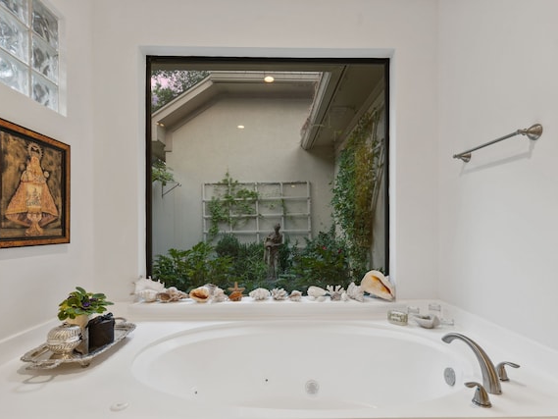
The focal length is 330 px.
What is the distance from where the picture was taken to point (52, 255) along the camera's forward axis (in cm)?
155

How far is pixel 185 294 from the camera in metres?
2.00

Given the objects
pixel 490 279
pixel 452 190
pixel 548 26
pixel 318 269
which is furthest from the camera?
pixel 318 269

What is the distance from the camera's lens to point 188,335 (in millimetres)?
1730

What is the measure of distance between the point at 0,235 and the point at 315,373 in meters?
1.57

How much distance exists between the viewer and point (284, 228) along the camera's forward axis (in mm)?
2182

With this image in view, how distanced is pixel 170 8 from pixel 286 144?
1056 millimetres

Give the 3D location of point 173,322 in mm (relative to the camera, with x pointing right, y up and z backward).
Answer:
(-598, -636, -1841)

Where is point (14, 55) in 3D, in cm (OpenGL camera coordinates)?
(-114, 66, -140)

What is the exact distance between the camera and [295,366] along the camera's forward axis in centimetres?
177

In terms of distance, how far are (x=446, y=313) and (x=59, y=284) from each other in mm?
2048

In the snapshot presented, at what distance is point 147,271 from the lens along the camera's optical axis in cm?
206

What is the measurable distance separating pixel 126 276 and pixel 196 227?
505 millimetres

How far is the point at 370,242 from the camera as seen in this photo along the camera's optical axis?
7.19 feet

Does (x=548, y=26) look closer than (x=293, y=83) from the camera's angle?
Yes

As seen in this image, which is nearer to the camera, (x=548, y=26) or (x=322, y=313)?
(x=548, y=26)

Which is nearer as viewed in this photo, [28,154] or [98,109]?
[28,154]

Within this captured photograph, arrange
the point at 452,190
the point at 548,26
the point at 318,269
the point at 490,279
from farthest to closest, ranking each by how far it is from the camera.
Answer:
1. the point at 318,269
2. the point at 452,190
3. the point at 490,279
4. the point at 548,26

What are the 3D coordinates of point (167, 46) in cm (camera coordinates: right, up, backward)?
(-67, 97, -195)

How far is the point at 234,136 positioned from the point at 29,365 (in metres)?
1.56

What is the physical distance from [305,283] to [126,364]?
1184 mm

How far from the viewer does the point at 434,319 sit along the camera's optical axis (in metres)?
1.74

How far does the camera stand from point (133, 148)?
1936 mm
